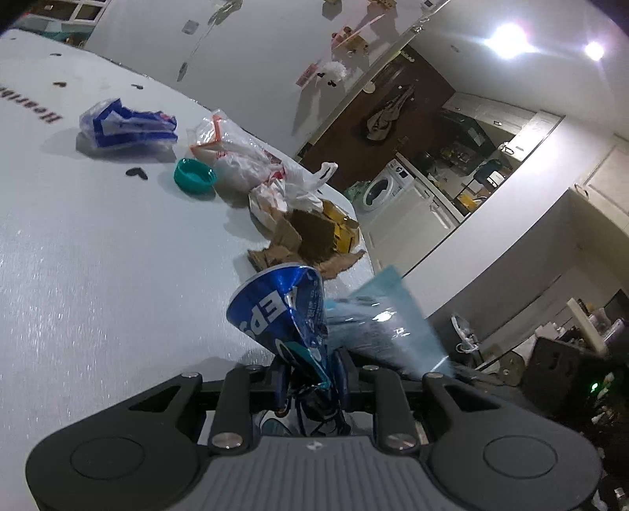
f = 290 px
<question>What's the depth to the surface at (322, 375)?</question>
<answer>116 millimetres</answer>
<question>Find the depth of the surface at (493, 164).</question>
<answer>2243 millimetres</answer>
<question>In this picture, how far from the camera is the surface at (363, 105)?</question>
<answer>2698 millimetres</answer>
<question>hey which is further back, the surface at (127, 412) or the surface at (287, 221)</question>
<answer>The surface at (287, 221)</answer>
